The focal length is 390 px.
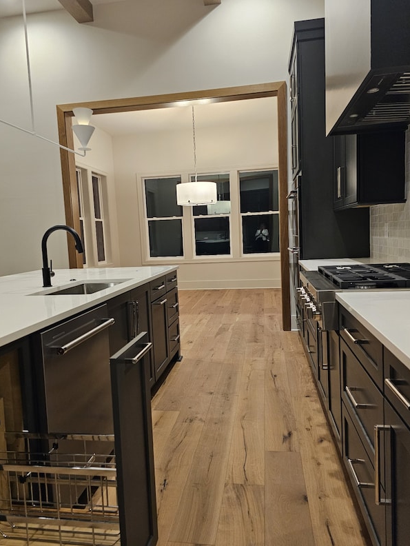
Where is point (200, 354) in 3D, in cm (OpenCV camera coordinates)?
(-4, 77, 376)

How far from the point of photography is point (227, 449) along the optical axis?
2.10 metres

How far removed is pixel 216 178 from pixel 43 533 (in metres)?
7.24

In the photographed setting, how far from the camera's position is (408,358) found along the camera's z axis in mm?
856

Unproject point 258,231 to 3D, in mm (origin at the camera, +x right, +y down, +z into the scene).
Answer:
(1077, -837, 7888)

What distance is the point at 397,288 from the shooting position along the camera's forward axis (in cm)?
176

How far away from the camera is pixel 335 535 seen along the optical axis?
145 cm

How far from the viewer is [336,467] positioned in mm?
1883

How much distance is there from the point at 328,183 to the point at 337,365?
2.02m

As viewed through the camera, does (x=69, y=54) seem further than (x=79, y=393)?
Yes

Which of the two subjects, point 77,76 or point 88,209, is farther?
point 88,209

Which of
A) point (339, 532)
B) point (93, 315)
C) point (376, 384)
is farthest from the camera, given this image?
point (93, 315)

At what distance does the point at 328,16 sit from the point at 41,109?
3.37 m

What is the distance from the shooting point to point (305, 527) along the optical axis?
59.2 inches

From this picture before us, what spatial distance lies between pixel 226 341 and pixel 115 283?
1.93 meters

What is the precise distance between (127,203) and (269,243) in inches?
119

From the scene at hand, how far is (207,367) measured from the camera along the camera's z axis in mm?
3391

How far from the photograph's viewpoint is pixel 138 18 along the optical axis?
405 cm

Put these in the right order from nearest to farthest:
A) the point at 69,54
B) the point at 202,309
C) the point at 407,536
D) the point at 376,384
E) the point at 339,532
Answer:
the point at 407,536, the point at 376,384, the point at 339,532, the point at 69,54, the point at 202,309

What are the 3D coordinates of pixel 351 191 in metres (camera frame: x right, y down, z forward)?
(1.01, -0.56, 2.72)

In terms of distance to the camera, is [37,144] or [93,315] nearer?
[93,315]

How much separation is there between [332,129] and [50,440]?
6.79 feet

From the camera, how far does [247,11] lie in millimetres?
3870
